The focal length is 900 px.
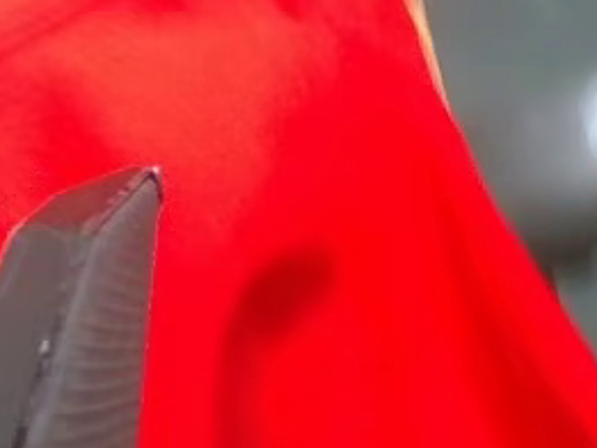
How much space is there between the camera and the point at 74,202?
0.09 m

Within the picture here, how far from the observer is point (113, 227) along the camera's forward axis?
0.267 feet

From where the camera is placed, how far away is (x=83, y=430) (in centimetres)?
7.0

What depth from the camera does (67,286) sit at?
7.2cm
